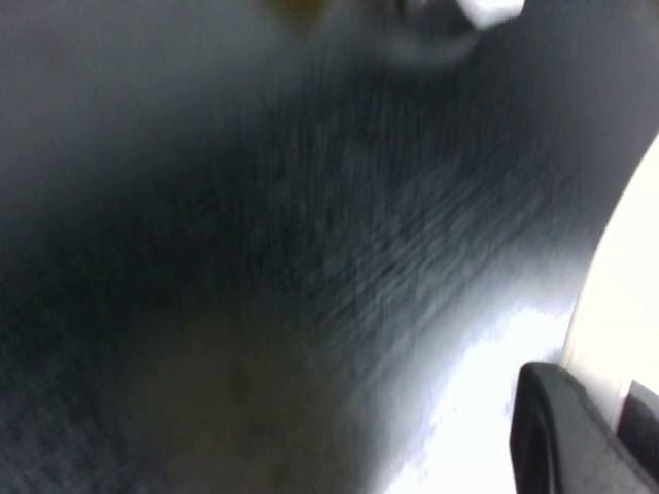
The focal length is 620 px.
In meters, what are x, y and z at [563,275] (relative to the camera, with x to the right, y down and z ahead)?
(0.140, 0.012, 0.367)

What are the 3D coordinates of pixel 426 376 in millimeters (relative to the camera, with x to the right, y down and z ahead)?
(48, 58, 296)

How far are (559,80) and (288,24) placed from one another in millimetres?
206

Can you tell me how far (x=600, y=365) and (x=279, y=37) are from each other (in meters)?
0.247

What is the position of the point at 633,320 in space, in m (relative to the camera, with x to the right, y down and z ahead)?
(0.067, 0.014, 0.137)

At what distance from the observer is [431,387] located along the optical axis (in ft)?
0.968

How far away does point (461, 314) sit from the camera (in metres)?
0.319

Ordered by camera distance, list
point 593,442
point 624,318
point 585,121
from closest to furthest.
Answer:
point 593,442, point 624,318, point 585,121

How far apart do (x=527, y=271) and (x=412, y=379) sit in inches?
4.28

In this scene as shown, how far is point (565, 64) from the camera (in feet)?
1.442

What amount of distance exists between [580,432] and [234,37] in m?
0.270

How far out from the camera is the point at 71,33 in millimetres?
266

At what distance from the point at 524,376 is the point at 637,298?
0.148 feet

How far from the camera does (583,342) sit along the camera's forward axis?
0.469 feet

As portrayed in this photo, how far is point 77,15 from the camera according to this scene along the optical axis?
27.0cm

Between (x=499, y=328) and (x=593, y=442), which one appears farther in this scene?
(x=499, y=328)

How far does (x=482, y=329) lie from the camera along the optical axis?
12.69 inches

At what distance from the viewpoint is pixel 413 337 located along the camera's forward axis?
300 millimetres

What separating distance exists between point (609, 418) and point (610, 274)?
0.178 ft

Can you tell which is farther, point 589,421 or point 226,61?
point 226,61

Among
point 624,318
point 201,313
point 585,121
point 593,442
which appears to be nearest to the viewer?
point 593,442

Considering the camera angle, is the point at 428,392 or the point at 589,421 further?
the point at 428,392

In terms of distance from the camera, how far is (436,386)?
296 millimetres
